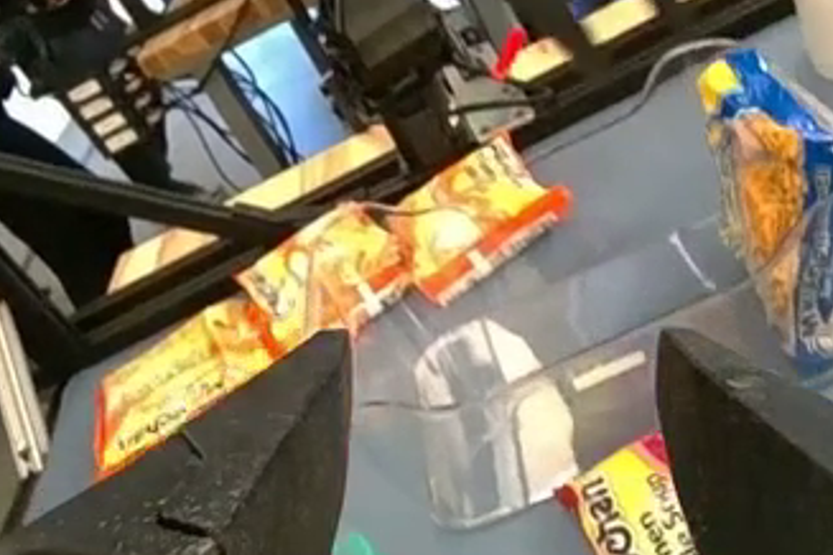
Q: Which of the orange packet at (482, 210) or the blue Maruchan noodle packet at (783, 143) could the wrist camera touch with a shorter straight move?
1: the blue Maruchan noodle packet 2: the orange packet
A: 1
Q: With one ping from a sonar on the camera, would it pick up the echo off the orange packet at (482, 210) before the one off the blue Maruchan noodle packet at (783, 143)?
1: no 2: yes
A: 1
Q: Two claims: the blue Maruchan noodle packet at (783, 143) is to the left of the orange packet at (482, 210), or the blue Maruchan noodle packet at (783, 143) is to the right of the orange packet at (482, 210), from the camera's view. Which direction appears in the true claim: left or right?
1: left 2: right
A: 2
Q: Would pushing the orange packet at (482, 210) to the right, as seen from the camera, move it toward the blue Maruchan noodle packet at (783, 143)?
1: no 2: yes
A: 2
